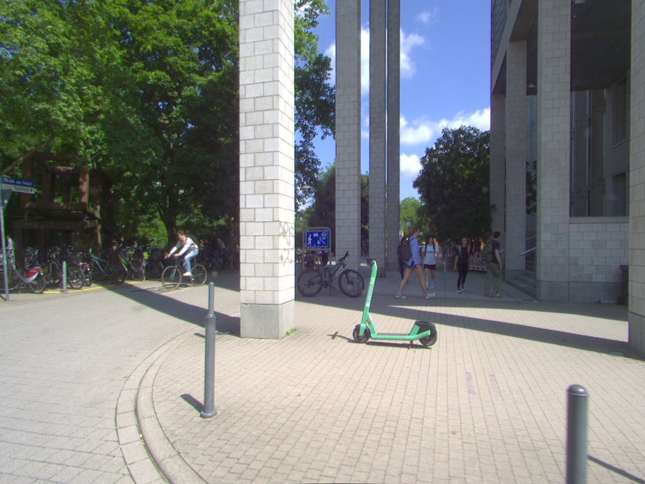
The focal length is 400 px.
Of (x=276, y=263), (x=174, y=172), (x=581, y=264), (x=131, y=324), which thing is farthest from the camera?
(x=174, y=172)

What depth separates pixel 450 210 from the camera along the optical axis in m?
21.9

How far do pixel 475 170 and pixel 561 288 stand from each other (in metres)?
14.0

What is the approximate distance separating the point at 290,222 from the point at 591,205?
70.5 feet

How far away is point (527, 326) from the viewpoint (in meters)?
6.45

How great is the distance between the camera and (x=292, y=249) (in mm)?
6381

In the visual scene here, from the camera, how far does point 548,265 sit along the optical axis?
9.77 m

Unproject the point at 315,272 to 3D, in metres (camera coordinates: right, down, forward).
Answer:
(-0.38, 1.52, 20.69)

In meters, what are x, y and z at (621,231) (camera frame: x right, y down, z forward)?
(7.20, -0.25, 9.31)

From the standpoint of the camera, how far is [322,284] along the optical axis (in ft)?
45.6

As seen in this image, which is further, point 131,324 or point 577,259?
point 577,259

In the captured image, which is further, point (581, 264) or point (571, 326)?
point (581, 264)

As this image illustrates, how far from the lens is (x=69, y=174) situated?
1837 cm

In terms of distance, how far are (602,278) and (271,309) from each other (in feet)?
27.4

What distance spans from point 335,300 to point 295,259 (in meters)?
3.35

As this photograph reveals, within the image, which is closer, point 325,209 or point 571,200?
point 571,200

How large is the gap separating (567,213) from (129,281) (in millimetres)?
13364

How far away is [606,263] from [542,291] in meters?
1.57

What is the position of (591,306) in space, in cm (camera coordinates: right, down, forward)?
(624, 144, 894)

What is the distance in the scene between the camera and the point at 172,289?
1199 centimetres

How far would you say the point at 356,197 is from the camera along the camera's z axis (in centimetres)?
1121

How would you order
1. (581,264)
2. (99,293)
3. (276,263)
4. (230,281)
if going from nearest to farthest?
1. (276,263)
2. (581,264)
3. (99,293)
4. (230,281)

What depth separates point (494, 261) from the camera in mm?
10537
